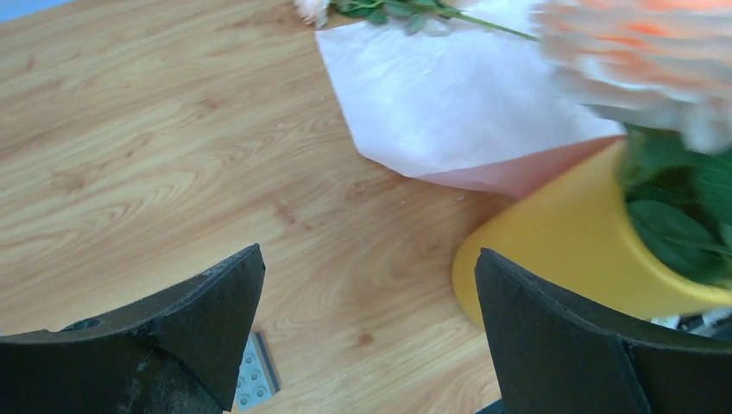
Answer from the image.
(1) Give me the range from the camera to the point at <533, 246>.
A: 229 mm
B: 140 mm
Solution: A
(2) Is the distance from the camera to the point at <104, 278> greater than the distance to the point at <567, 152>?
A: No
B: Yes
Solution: B
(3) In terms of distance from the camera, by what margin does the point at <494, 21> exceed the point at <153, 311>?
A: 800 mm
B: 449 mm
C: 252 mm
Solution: B
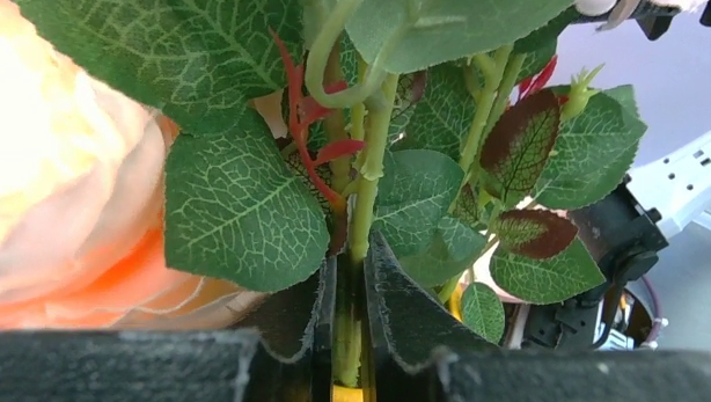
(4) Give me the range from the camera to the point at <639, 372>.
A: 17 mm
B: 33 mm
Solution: B
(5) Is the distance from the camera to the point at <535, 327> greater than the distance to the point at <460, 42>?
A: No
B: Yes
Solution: B
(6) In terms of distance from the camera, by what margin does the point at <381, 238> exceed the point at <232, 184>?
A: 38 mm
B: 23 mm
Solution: A
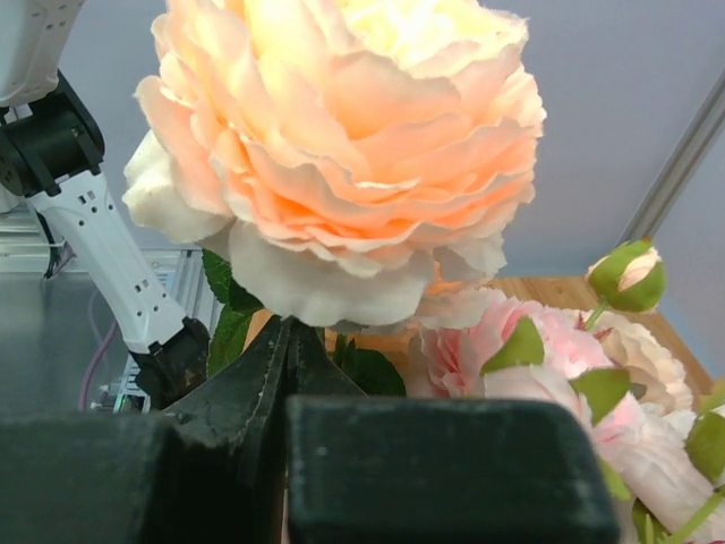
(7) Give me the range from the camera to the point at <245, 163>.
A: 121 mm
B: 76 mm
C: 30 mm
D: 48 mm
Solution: B
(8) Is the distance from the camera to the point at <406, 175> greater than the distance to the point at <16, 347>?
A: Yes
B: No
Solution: B
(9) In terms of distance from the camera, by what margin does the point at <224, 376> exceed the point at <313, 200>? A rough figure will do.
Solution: 20 mm
